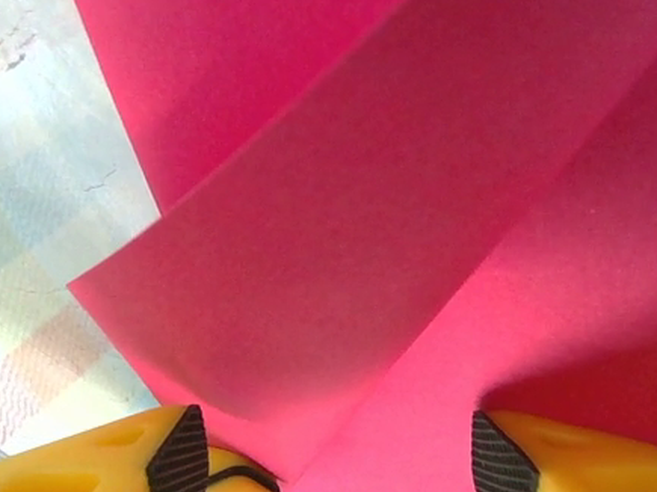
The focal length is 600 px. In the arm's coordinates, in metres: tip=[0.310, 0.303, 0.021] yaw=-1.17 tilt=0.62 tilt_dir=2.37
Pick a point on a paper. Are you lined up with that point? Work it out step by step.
Paper: pixel (271, 302)
Going straight down, the gripper lands at: (361, 407)
Offset right in the picture ≈ -0.011 m
Offset up in the picture ≈ 0.024 m
Picture right, in the arm's axes = (cos(yaw), sin(yaw)) = (cos(-1.17), sin(-1.17)) = (0.390, -0.921)
Picture up, in the arm's axes = (-sin(yaw), cos(yaw)) = (0.921, 0.390)
Move = offset right × picture right + offset up × picture up = -0.011 × (0.390, -0.921) + 0.024 × (0.921, 0.390) = (0.018, 0.019) m
Goal = tip + move = (0.310, 0.303) + (0.018, 0.019) = (0.328, 0.322) m
Distance to move = √(0.018² + 0.019²) = 0.026 m
Lined up (within 0.02 m)? 0.026 ≥ 0.02, so no
